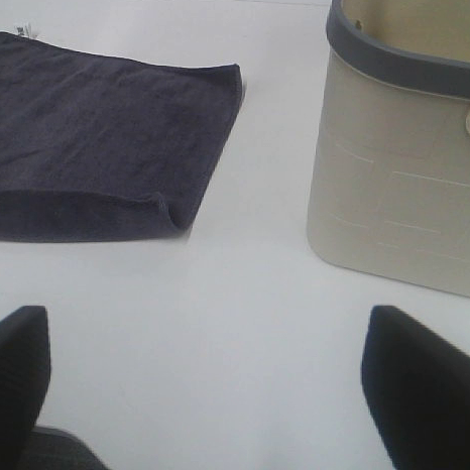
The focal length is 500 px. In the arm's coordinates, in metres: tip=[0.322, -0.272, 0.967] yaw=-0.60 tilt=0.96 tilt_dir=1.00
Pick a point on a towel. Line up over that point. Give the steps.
Towel: at (67, 137)
Where the gripper would land: below the image
Error right in the image ≈ -0.144 m
Error up in the image ≈ 0.312 m
Image right, in the arm's axes = (cos(yaw), sin(yaw)) = (cos(-0.60), sin(-0.60)) = (0.825, -0.565)
Image up, in the arm's axes = (-sin(yaw), cos(yaw)) = (0.565, 0.825)
Move = error right × image right + error up × image up = -0.144 × (0.825, -0.565) + 0.312 × (0.565, 0.825) = (0.057, 0.339) m
Target = tip + move = (0.322, -0.272) + (0.057, 0.339) = (0.379, 0.067) m
Length of the move = √(0.057² + 0.339²) = 0.344 m
Lined up before the move (within 0.02 m)? 0.344 ≥ 0.02, so no
